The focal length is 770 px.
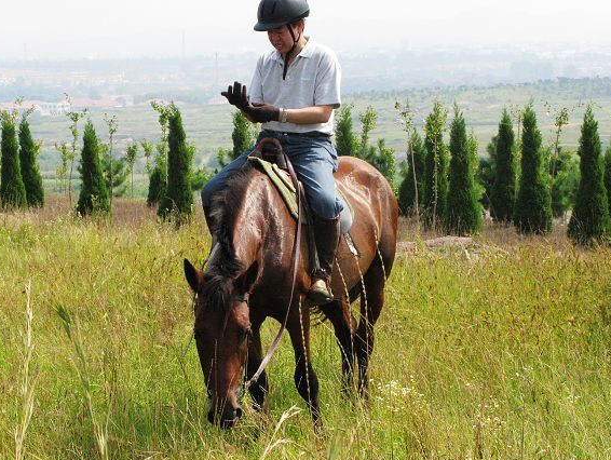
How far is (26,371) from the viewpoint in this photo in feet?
9.18

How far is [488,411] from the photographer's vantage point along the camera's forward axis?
4.93 metres

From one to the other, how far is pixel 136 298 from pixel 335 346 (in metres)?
2.21

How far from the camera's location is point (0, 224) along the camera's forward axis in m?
13.4

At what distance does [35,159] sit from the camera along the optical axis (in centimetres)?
2237

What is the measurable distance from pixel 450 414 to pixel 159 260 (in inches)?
186

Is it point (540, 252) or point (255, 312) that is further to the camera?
point (540, 252)

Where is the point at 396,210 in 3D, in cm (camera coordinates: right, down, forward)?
(78, -17, 656)

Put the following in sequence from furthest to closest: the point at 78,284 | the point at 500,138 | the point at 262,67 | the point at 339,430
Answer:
the point at 500,138 > the point at 78,284 > the point at 262,67 > the point at 339,430

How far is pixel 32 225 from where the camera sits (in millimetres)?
12826

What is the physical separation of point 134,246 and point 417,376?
4.96 m

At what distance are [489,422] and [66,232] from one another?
28.4 feet

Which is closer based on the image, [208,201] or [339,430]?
[339,430]

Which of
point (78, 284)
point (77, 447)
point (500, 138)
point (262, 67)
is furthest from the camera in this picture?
point (500, 138)

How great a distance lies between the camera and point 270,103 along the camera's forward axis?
5268 mm

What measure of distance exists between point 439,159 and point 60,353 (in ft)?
52.6

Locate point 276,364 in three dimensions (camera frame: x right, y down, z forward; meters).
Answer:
(-0.22, 1.03, 5.92)

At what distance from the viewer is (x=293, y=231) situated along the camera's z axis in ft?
15.8

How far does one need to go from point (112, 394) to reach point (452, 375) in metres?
2.37

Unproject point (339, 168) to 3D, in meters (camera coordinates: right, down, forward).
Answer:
(0.28, -0.50, 6.32)

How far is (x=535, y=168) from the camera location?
19.5 m

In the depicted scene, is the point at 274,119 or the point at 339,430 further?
the point at 274,119

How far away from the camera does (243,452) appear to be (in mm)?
4377
